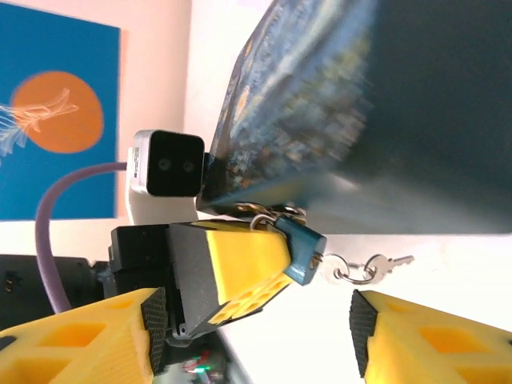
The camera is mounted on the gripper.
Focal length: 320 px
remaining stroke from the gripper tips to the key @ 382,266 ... 0.04 m
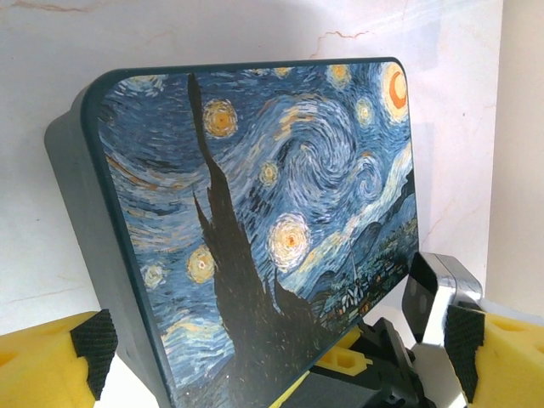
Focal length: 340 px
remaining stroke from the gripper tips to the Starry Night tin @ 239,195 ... 0.03 m
